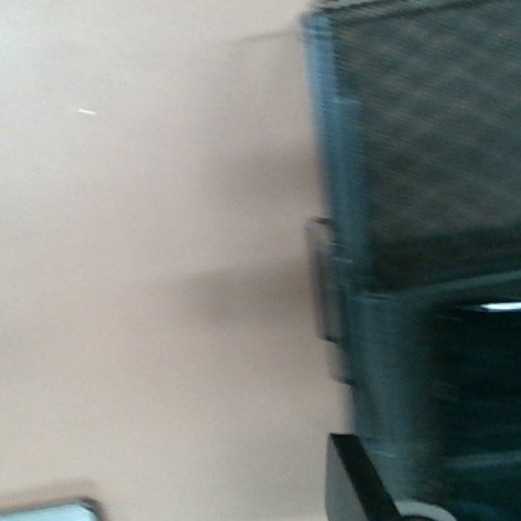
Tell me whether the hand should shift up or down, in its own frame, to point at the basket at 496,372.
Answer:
In the gripper's frame, the vertical direction toward the basket at 496,372 is down.
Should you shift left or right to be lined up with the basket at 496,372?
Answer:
For alignment with the basket at 496,372, the direction of travel is right.
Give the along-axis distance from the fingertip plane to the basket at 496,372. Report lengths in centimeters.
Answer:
Projected onto the approach axis, the distance from the fingertips to the basket at 496,372 comes to 11.8 cm.
